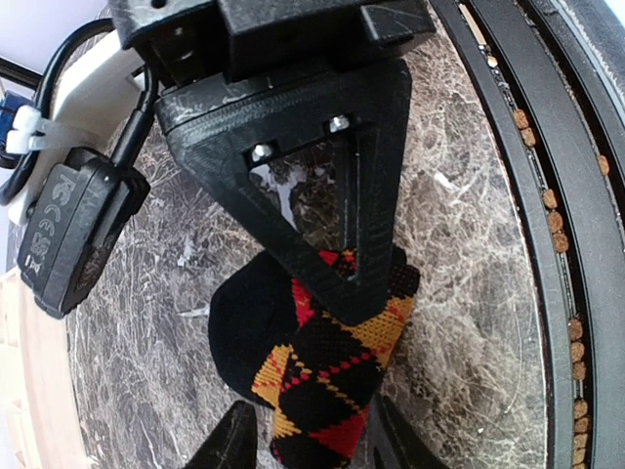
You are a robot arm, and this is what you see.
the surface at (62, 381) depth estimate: 244 millimetres.
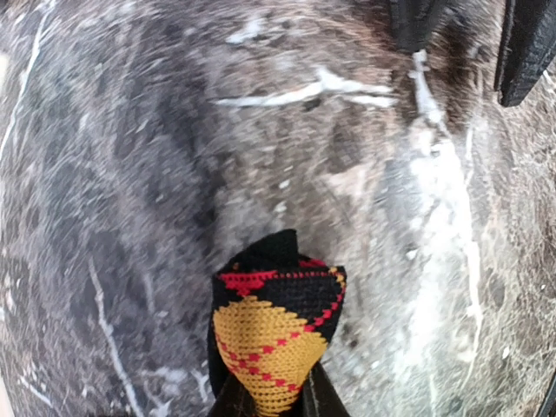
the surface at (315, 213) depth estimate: 110 millimetres.
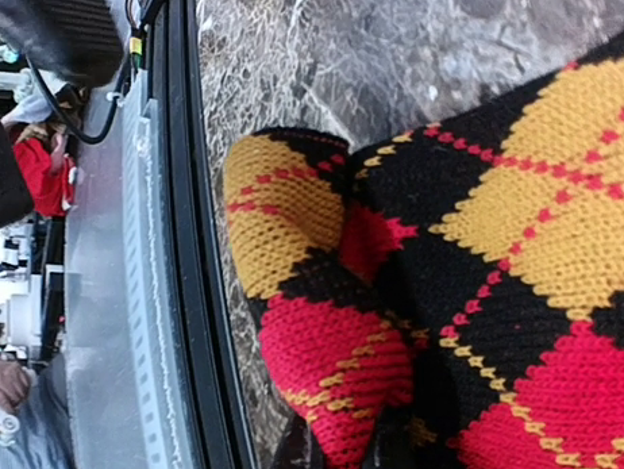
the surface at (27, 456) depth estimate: 748 millimetres.
